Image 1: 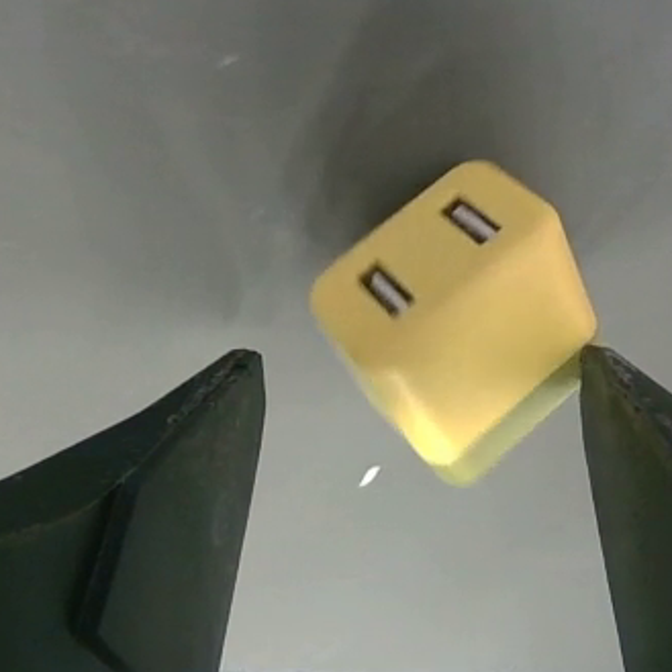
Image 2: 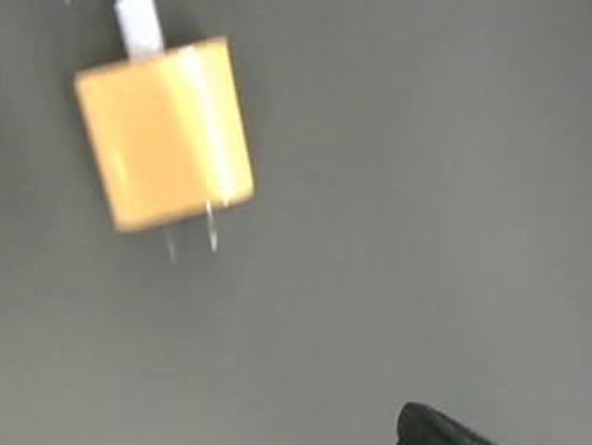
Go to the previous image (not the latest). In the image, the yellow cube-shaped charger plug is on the right.
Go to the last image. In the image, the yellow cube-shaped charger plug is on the left.
